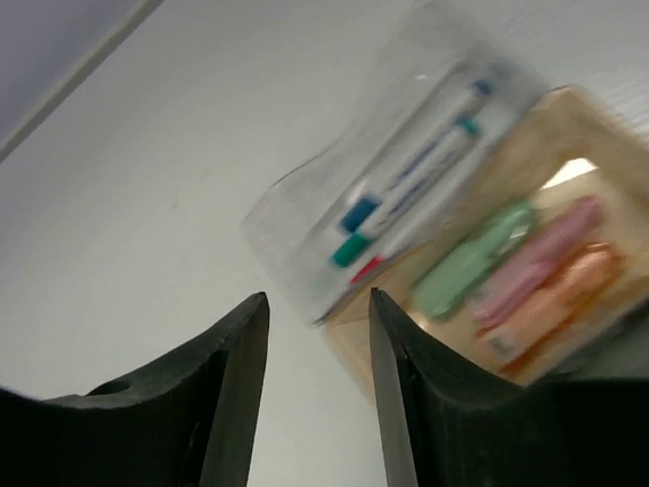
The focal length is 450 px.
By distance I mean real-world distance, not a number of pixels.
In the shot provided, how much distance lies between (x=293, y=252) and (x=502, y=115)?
0.551 feet

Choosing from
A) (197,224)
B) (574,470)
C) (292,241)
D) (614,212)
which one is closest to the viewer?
(574,470)

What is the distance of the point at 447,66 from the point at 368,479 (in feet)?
0.873

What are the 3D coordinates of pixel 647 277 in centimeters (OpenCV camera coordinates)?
(14.4, 1.5, 19.6)

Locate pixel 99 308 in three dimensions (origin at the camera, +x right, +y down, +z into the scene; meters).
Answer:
(-0.230, 0.067, 0.464)

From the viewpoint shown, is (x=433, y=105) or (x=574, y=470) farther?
(x=433, y=105)

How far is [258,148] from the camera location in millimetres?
358

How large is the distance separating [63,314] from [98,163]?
0.172 m

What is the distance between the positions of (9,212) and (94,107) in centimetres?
21.4

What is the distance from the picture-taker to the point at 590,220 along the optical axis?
0.219 m

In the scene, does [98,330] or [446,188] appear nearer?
[446,188]

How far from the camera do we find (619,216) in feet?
0.698

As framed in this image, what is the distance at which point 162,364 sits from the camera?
8.9cm

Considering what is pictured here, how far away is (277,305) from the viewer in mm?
339

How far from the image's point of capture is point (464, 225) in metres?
0.251

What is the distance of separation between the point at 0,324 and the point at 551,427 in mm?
705

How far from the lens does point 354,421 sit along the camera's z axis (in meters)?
0.299

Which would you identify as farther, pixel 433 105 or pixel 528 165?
pixel 433 105

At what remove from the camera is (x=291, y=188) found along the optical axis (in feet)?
1.107

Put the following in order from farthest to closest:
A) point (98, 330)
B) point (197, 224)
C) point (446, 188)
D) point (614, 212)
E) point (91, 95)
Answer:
point (91, 95) > point (98, 330) > point (197, 224) > point (446, 188) > point (614, 212)

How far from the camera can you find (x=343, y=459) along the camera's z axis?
0.989ft

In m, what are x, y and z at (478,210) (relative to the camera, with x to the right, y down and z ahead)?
(0.085, -0.018, 0.246)

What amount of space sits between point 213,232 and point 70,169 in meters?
0.246
